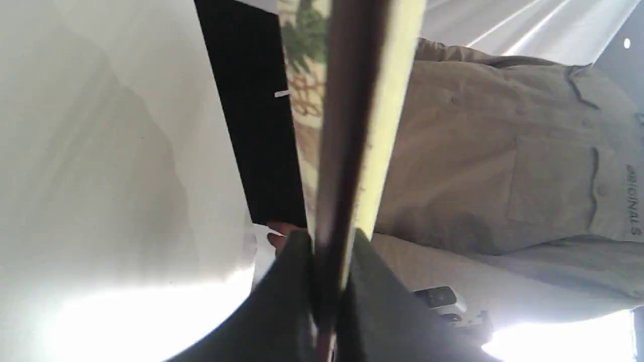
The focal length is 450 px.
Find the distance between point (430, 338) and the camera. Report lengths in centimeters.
Depth: 6.8 cm.

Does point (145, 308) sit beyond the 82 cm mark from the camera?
no

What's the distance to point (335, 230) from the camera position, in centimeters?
Looks like 9.6 cm.

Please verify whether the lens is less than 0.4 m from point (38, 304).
yes

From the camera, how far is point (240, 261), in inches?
I'd estimate 27.0 in.

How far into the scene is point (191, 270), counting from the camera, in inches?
Point (191, 270) sits about 18.4 in away.

